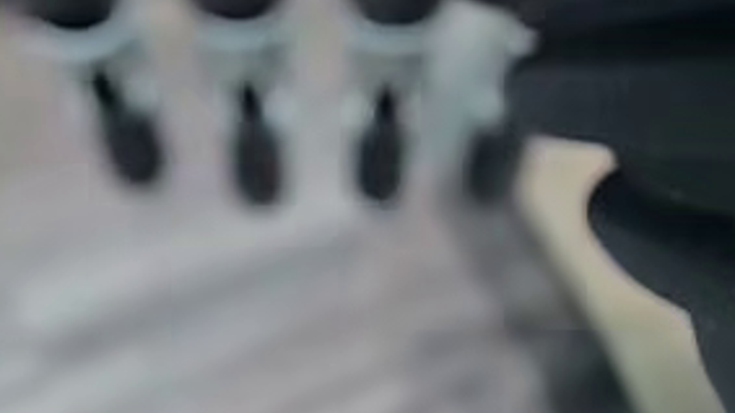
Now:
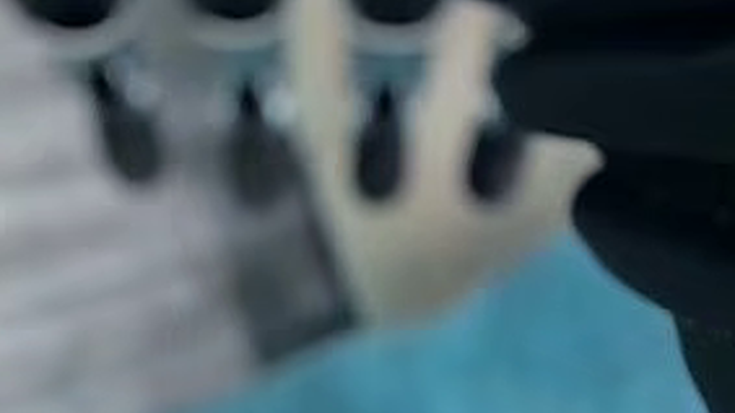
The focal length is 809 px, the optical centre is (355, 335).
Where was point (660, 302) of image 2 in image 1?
on the gripper
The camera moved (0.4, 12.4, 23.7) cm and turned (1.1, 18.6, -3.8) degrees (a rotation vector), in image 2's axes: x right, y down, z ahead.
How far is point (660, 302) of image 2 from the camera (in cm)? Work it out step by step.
In image 1: it moves with the camera, so can't triangulate
Depth ~ 7.6 cm
